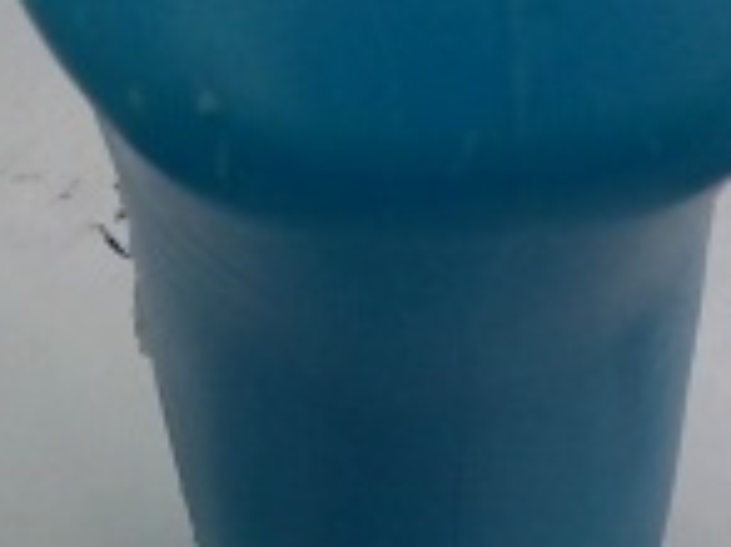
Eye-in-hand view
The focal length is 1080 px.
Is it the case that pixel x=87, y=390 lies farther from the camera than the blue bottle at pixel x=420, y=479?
yep

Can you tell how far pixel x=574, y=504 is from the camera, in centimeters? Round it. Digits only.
8

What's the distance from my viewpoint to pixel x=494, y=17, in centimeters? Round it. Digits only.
5

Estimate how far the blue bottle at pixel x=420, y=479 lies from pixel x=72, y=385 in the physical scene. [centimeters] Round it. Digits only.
16

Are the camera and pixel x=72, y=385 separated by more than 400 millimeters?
nope

